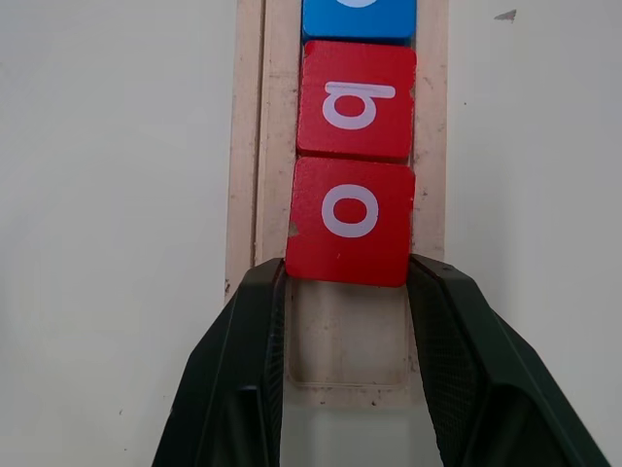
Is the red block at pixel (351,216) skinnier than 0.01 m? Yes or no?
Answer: No
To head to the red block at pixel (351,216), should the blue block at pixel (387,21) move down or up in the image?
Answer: Down
